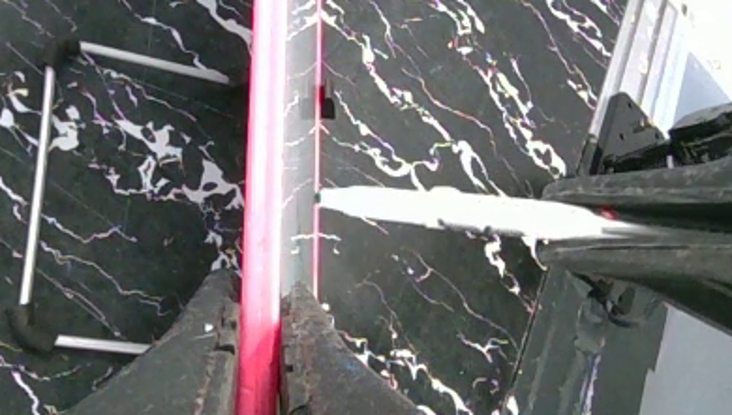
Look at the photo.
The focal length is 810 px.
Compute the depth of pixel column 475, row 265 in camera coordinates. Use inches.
Around 21.8 inches
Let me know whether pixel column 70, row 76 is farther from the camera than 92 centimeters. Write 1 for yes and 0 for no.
0
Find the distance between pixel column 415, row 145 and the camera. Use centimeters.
Around 54.7 centimeters
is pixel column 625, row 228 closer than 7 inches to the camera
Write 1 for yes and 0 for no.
0
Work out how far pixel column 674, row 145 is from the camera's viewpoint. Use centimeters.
Around 62.7 centimeters
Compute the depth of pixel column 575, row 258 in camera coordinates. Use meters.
Around 0.223 meters
